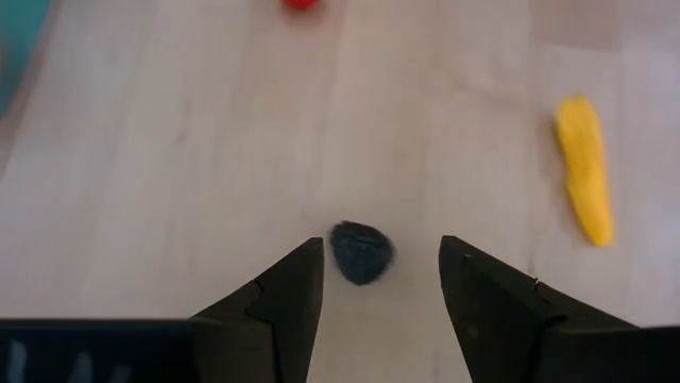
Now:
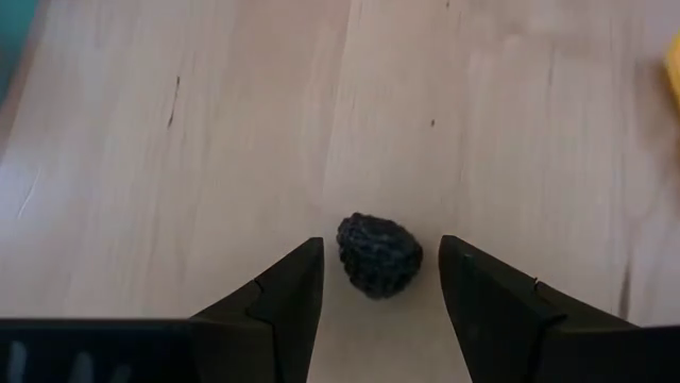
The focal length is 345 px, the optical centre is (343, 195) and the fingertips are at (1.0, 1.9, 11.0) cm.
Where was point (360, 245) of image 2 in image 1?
[348, 245]
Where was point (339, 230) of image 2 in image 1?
[333, 233]
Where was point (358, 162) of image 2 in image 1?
[342, 180]
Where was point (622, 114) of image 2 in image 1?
[530, 153]
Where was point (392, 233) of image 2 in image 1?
[375, 236]
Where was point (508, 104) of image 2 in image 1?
[456, 142]
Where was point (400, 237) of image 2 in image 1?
[379, 239]
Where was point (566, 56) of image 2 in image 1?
[497, 109]
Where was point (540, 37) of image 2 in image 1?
[480, 93]
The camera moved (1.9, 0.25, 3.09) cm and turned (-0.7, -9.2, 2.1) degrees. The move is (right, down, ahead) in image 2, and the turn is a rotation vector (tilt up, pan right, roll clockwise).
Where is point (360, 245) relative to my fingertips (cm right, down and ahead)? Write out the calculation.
Match in image 1: (348, 245)
Lens distortion: small
With the camera's turn undone = (348, 245) rotated by (0.7, 9.2, -2.1) degrees = (406, 240)
Disparity in x = 406 − 360 = 46 px
Pixels from centre = 406 − 343 = 63 px
Depth = (focal length × move right − pixels from centre × move ahead) / disparity = (345 × 1.9 − 63 × 3.09) / 46 = (655.5 − 194.67) / 46 = 460.83 / 46 = 10.0 cm
Right of the camera = (x − centre x) × depth / focal length = (360 − 343) × 10.0 / 345 = 0.5 cm
Down from the camera = (y − centre y) × depth / focal length = (245 − 195) × 10.0 / 345 = 1.4 cm
From the fingertips = (right, down, depth) − fingertips = (0.5, 1.4, 10.0) − (1.0, 1.9, 11.0) = (-0.5, -0.5, -1.0) cm
Between the fingers? yes
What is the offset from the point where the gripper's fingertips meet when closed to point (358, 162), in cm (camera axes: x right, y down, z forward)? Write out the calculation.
Match in image 1: (342, 180)
Lens distortion: small
With the camera's turn undone = (342, 180) rotated by (0.7, 9.2, -2.1) degrees = (397, 175)
Disparity in x = 397 − 358 = 39 px
Pixels from centre = 397 − 343 = 54 px
Depth = (focal length × move right − pixels from centre × move ahead) / disparity = (345 × 1.9 − 54 × 3.09) / 39 = (655.5 − 166.86) / 39 = 488.64 / 39 = 12.5 cm
Right of the camera = (x − centre x) × depth / focal length = (358 − 343) × 12.5 / 345 = 0.5 cm
Down from the camera = (y − centre y) × depth / focal length = (162 − 195) × 12.5 / 345 = -1.2 cm
From the fingertips = (right, down, depth) − fingertips = (0.5, -1.2, 12.5) − (1.0, 1.9, 11.0) = (-0.5, -3.1, 1.5) cm
Between the fingers? no
